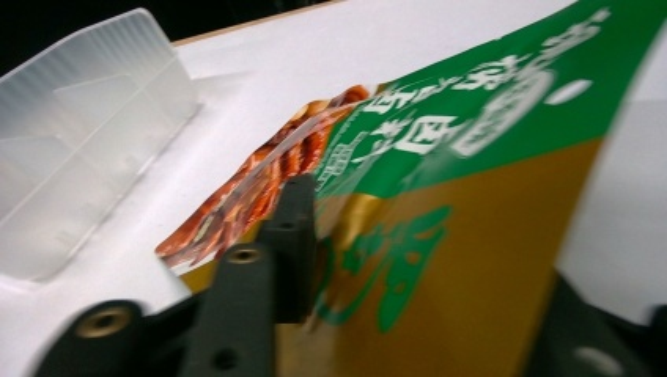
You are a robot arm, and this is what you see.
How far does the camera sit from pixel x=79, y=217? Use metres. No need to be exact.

0.24

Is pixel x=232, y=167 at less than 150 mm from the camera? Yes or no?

No

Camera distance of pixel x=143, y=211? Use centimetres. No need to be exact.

25

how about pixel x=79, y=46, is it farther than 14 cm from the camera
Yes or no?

Yes

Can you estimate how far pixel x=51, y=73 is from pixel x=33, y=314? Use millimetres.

242

